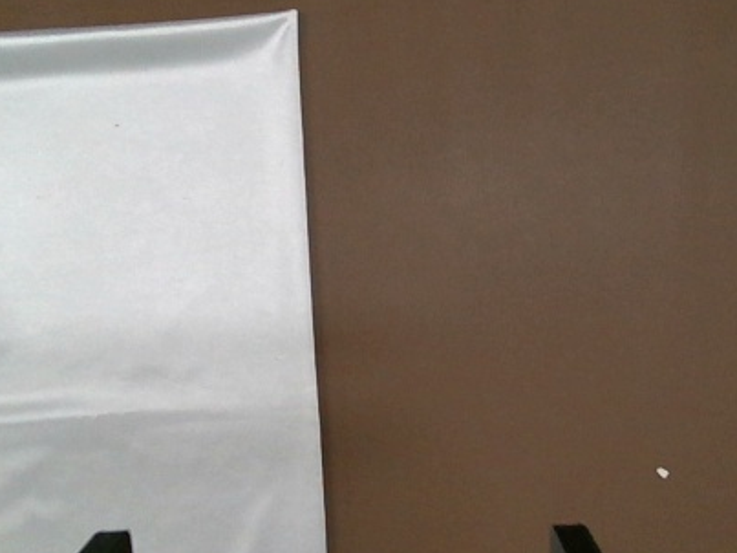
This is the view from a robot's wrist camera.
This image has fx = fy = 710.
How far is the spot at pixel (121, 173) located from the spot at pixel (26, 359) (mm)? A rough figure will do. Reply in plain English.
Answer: ~184 mm
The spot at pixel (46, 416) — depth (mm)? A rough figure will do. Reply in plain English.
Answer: Looks like 626 mm.
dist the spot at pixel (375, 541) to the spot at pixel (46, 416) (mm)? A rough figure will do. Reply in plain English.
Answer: approx 309 mm
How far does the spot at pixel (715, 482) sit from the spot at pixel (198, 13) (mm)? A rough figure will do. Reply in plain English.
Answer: ~604 mm
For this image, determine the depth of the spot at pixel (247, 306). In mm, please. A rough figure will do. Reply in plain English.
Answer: 614 mm.
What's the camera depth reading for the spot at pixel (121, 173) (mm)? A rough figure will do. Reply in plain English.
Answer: It's about 615 mm away.
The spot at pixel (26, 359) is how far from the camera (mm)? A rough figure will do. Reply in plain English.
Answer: Approximately 625 mm.
